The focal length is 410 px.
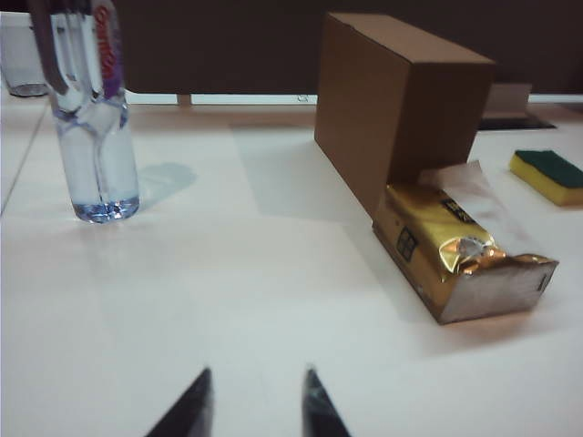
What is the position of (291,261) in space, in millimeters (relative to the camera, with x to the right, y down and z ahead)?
(-7, 40, 389)

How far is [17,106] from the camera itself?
0.615 m

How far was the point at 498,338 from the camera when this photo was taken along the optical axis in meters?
0.338

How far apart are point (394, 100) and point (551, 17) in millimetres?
640

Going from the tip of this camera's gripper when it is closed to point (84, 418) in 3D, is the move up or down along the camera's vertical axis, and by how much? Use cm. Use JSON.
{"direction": "down", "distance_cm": 8.1}

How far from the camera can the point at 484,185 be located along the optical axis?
16.87 inches

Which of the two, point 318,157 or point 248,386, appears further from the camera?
point 318,157

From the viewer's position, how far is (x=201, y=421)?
0.277 ft

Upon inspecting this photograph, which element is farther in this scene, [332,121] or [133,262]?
[332,121]

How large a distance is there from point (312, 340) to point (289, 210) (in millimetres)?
180

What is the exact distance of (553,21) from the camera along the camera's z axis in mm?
810

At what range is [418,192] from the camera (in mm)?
399

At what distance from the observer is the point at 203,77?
2.209 ft

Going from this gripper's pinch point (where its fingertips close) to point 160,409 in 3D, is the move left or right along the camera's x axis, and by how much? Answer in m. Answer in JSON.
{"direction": "left", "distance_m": 0.077}

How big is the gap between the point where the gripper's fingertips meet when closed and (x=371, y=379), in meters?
0.220

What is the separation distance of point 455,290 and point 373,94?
8.66 inches

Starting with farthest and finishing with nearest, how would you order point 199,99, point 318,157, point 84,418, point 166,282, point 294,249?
point 199,99
point 318,157
point 294,249
point 166,282
point 84,418

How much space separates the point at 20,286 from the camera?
0.328m

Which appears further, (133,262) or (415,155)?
(415,155)

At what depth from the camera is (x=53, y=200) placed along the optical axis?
0.428m

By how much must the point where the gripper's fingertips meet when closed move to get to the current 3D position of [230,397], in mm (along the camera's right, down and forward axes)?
(-35, 78, 175)

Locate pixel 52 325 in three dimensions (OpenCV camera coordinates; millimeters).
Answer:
(-179, 77, 301)

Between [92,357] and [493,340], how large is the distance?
0.301 metres

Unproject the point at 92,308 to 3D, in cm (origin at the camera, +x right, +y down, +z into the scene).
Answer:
(-15.8, 6.8, 31.8)

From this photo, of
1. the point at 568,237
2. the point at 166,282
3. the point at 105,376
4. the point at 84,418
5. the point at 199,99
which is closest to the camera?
the point at 84,418

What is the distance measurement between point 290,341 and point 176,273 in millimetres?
119

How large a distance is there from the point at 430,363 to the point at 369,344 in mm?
46
